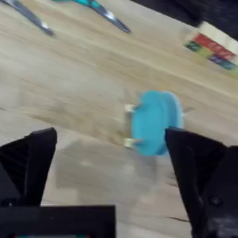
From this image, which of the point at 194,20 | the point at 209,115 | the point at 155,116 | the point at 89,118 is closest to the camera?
the point at 155,116

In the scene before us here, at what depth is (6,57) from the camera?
0.446 m

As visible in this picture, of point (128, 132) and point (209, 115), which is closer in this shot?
point (128, 132)

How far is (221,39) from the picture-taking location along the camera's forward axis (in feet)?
1.646

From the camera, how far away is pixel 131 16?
527mm

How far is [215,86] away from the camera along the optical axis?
1.807 ft

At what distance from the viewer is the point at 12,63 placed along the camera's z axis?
0.447 metres

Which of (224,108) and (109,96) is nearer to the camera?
(109,96)

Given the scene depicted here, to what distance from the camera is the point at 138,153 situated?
48.0 centimetres

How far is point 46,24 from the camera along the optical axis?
475 millimetres

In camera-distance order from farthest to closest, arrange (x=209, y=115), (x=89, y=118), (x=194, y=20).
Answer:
(x=194, y=20) > (x=209, y=115) > (x=89, y=118)

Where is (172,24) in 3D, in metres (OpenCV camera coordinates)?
(0.120, -0.215, 0.550)

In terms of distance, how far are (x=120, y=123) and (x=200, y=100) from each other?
19.0 cm

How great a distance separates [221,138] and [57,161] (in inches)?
13.68

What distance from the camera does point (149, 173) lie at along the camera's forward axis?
0.478 m

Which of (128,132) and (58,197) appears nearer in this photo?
(58,197)

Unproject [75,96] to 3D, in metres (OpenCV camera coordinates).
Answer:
(-0.085, -0.045, 0.468)

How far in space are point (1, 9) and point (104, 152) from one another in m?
0.342

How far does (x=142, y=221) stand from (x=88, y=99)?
254mm

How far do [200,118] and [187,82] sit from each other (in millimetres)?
83

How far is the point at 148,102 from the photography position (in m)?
0.430

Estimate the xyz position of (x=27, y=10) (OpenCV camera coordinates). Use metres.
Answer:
(-0.179, -0.214, 0.465)

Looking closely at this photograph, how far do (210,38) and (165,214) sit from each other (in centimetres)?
36.1
